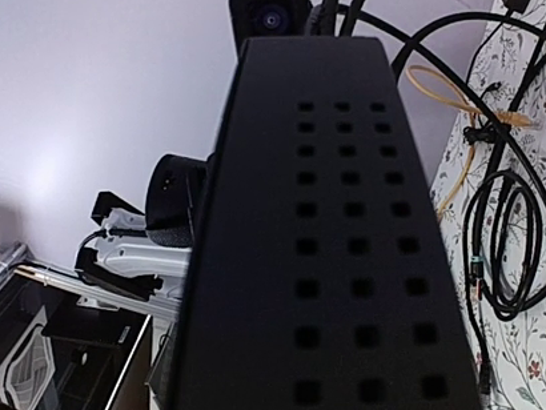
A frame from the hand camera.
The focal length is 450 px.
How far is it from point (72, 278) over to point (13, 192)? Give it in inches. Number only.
8.5

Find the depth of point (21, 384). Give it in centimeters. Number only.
337.1

